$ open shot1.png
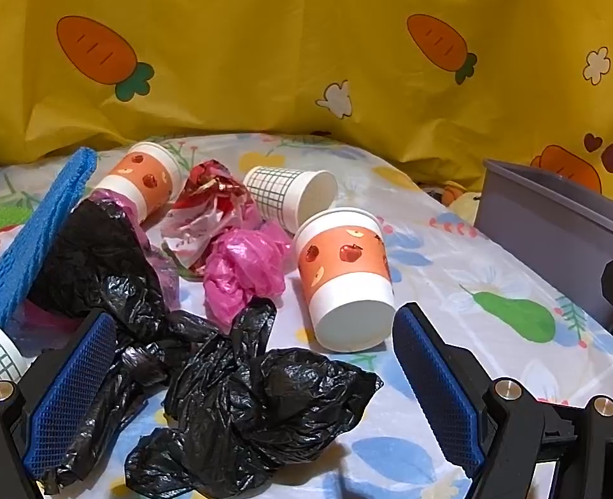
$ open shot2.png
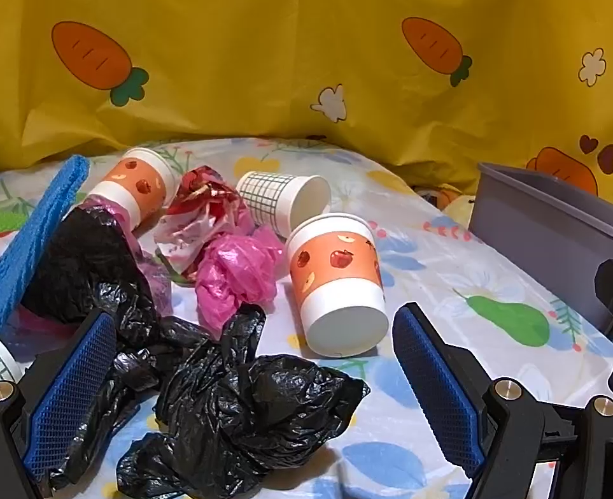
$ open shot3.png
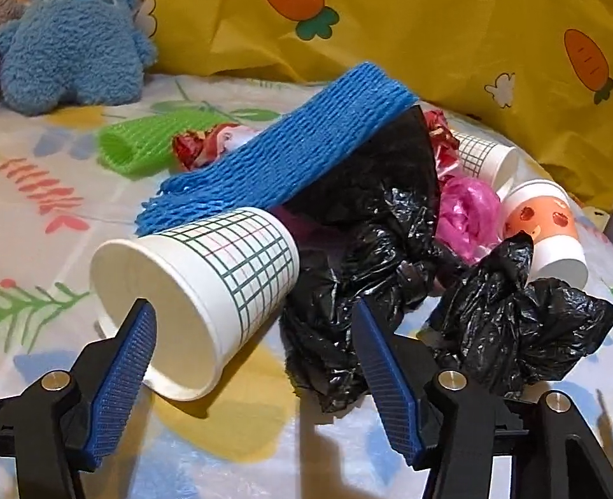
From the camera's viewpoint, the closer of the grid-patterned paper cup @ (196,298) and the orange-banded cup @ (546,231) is the grid-patterned paper cup.
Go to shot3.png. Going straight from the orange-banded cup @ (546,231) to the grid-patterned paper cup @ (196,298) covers 9.6 inches.
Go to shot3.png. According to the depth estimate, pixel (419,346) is 3.8 inches from the camera.
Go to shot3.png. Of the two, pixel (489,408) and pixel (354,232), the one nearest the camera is pixel (489,408).
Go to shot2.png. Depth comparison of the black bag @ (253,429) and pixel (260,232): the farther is pixel (260,232).
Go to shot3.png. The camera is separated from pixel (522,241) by 7.9 inches.
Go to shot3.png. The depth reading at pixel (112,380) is 3.1 inches.
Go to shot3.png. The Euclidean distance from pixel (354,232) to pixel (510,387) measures 4.7 inches.
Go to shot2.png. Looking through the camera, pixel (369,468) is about 7.2 inches away.
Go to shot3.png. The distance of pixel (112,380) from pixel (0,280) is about 5.7 inches.
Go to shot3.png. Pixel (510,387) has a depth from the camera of 6.4 inches.
